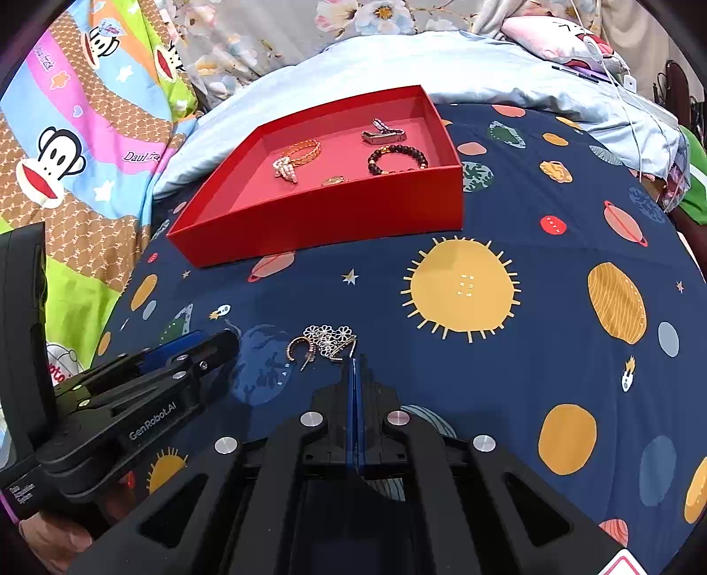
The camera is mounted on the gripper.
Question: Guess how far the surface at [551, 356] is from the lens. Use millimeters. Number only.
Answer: 112

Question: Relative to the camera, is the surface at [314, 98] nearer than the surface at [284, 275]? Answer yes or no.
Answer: No

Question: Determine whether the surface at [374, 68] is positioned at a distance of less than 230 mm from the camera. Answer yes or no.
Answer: No

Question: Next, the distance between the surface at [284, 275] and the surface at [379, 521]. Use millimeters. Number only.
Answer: 167

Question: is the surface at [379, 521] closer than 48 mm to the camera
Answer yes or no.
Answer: No

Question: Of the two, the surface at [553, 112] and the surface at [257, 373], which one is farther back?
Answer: surface at [553, 112]

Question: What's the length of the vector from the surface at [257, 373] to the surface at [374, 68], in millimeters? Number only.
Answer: 650

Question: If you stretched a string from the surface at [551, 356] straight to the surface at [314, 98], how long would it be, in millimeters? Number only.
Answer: 495

